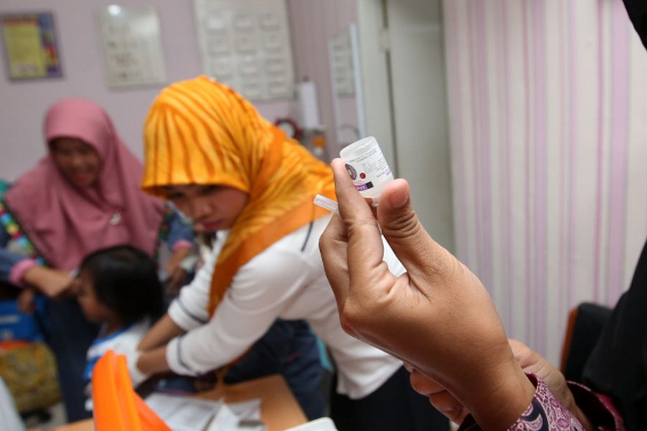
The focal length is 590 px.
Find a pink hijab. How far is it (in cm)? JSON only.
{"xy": [86, 207], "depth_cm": 151.0}
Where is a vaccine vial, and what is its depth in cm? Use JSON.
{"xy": [366, 167], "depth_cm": 45.4}
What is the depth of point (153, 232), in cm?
156.0
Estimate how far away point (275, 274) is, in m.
0.825
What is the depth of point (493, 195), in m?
1.159
